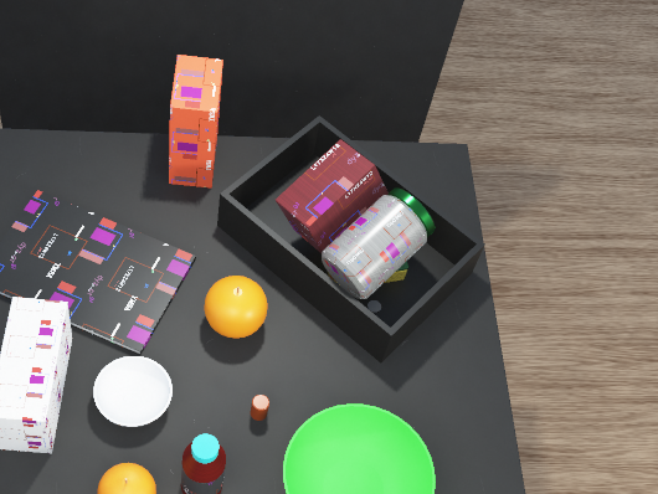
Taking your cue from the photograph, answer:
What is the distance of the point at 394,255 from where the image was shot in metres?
1.382

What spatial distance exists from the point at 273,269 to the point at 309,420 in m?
0.247

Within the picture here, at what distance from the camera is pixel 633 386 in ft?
8.351

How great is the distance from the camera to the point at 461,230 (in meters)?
1.466

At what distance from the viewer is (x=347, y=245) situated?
1376 mm

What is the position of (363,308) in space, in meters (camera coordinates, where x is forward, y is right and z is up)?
(1.377, 0.043, -0.078)

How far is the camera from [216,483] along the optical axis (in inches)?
49.01

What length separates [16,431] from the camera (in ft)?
4.075

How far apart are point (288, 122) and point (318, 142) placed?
387mm

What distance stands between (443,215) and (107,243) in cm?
45.4

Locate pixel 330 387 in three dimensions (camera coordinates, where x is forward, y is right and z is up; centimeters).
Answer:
(139.3, 0.2, -18.1)

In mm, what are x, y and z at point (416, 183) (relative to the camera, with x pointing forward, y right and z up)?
(1596, 128, 93)

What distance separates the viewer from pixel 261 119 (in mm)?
1935

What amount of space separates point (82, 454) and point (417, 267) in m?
0.519

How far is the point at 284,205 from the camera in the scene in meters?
1.417

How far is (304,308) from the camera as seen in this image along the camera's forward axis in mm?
1453

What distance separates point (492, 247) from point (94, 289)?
58.30 inches

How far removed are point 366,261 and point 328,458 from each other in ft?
0.819
